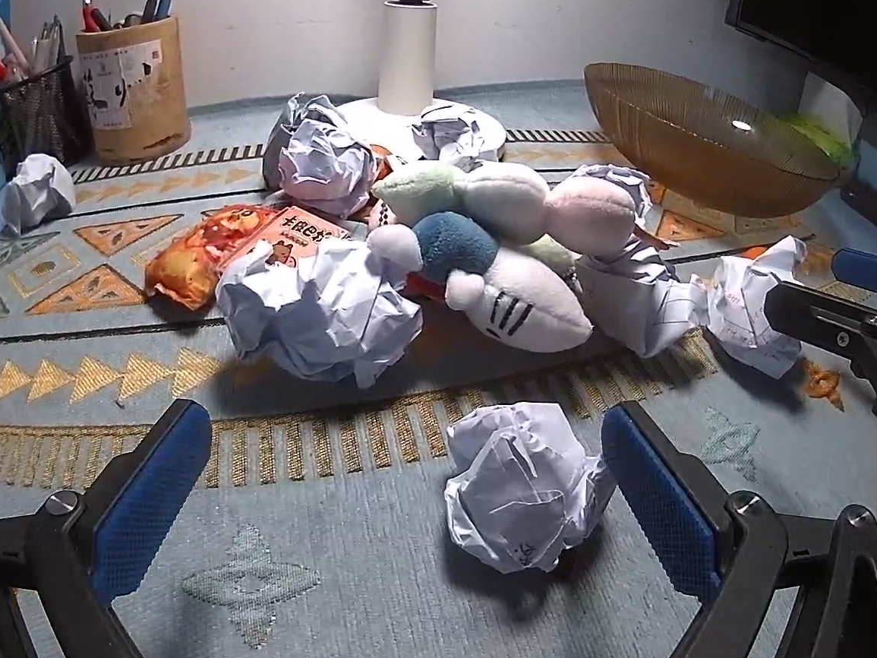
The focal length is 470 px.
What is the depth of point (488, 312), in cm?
17.6
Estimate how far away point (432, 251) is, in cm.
17.5
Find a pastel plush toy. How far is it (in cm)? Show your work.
Location: (507, 291)
Edges: (401, 223), (581, 343)
Size in pixels = sqrt((581 - 401)^2 + (343 - 223)^2) = 216 px
True size ≈ 8.4 cm
Distance from the camera = focal length * true size / size in pixels = 470 * 8.4 / 216 = 18.3 cm
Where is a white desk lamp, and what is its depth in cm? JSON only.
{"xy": [380, 119], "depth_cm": 38.7}
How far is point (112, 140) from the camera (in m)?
0.332
